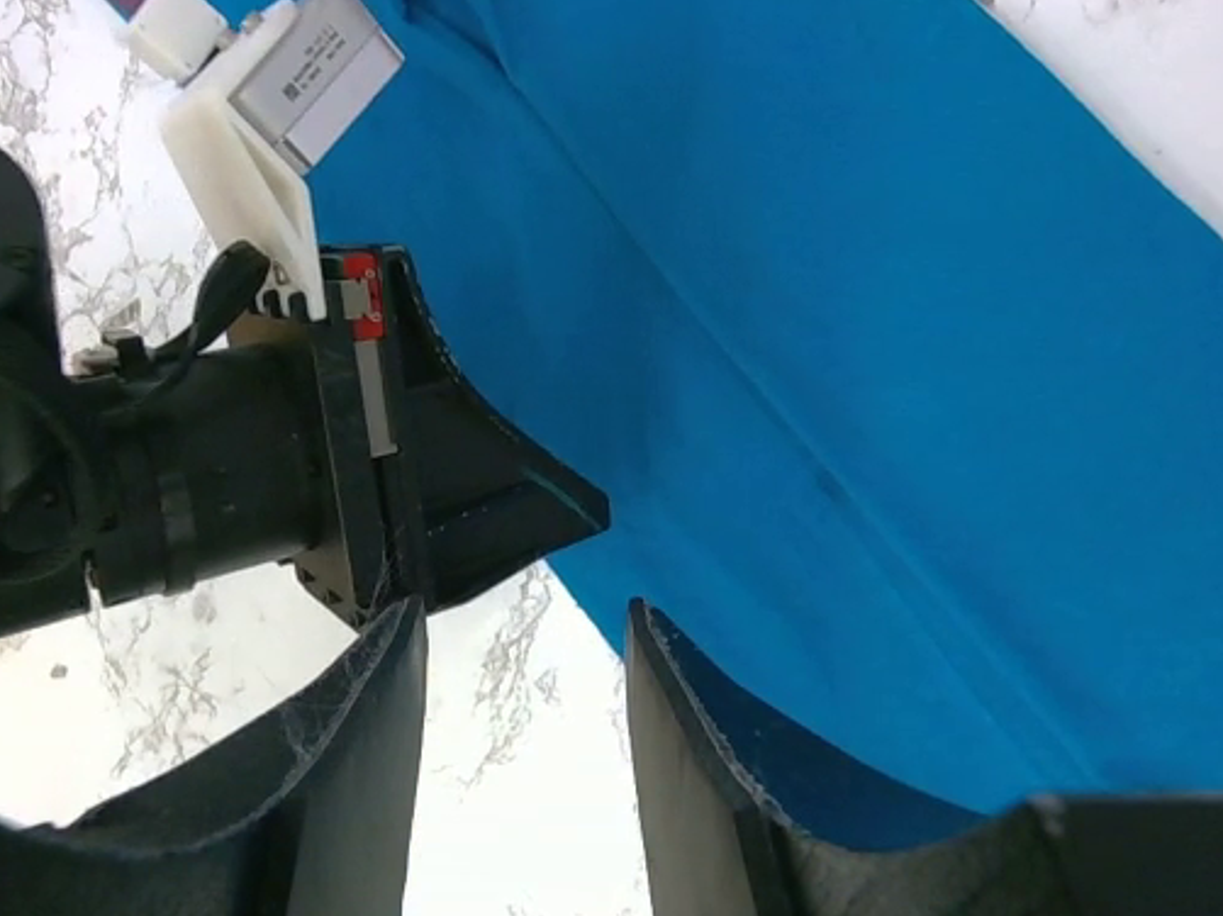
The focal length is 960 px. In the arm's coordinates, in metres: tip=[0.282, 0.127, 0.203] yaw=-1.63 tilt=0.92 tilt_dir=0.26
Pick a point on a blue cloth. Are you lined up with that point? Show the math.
Blue cloth: pixel (941, 420)
Spot straight below the gripper: (740, 549)
Error right in the image ~ 0.064 m
Error up in the image ~ 0.042 m
Image right, in the arm's axes = (cos(yaw), sin(yaw)) = (cos(-1.63), sin(-1.63)) = (-0.059, -0.998)
Image up, in the arm's axes = (-sin(yaw), cos(yaw)) = (0.998, -0.059)
Move = error right * image right + error up * image up = 0.064 * (-0.059, -0.998) + 0.042 * (0.998, -0.059) = (0.038, -0.066) m
New position = tip + move = (0.282, 0.127) + (0.038, -0.066) = (0.320, 0.061) m
Distance to move = sqrt(0.038**2 + (-0.066)**2) = 0.076 m
Lined up (within 0.02 m)? 0.076 >= 0.02, so no
